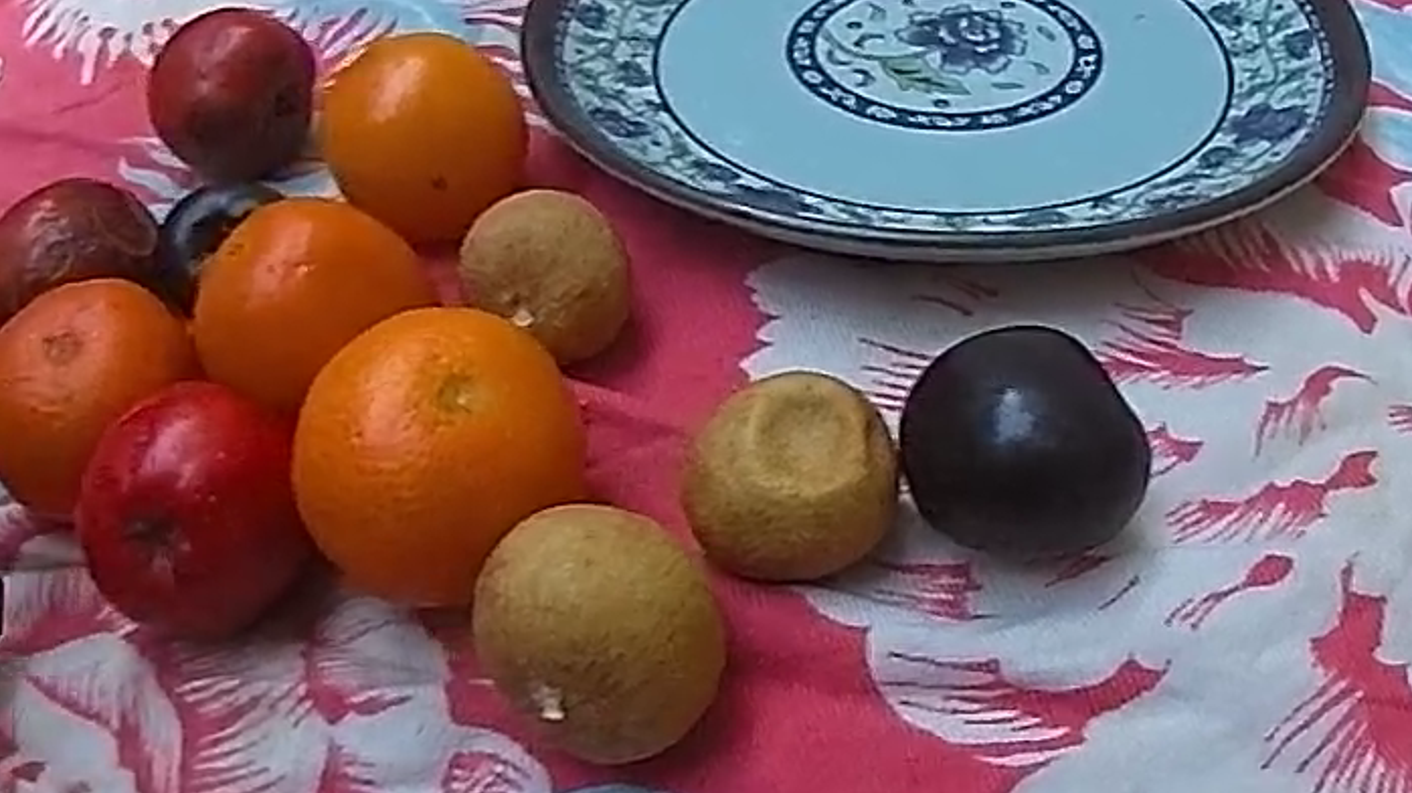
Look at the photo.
Would the small dark round fruit seen at [1016, 433] go between two walls 1.8in apart? Write 1 for yes and 0 for no. Answer: 1
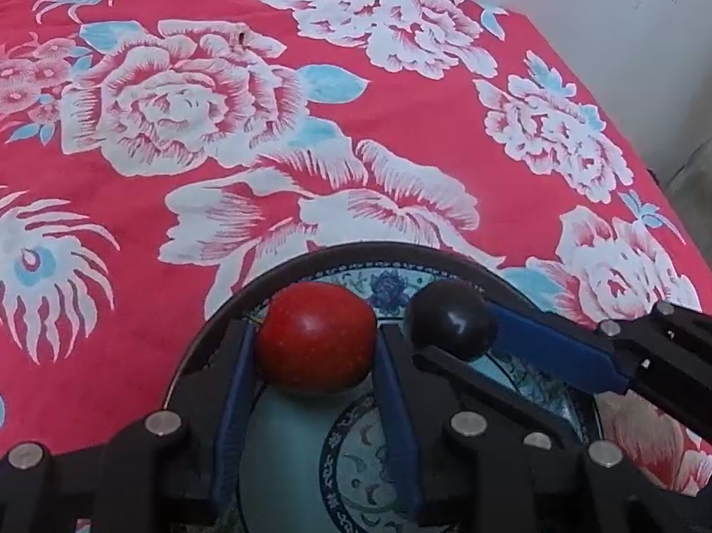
Would the dark red fruit seen at [318, 329] go between two walls 3in apart? Write 1 for yes and 0 for no. Answer: 1
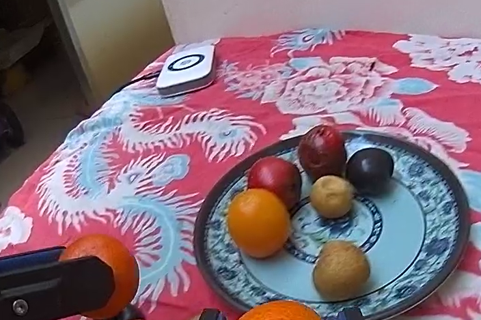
Would the tan fruit seen at [341, 272] go between two walls 0.4in apart? Write 1 for yes and 0 for no. Answer: 0
